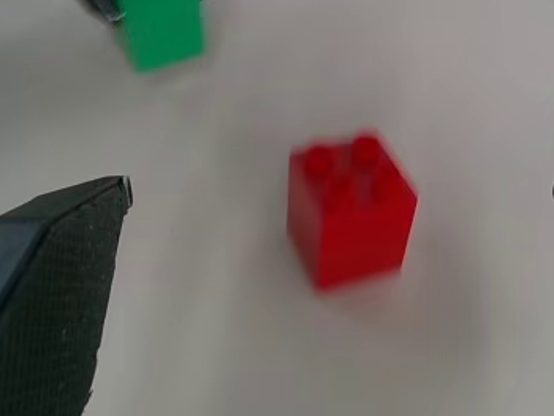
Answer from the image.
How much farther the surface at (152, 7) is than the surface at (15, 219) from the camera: 17.8 centimetres.
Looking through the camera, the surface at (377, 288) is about 21.1 centimetres away.
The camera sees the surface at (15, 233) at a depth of 7.6 centimetres.
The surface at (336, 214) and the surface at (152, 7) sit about 13.2 centimetres from each other.
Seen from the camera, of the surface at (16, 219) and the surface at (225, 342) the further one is the surface at (225, 342).
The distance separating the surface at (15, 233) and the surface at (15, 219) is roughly 0.4 centimetres.
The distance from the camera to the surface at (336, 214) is 18.7 centimetres.
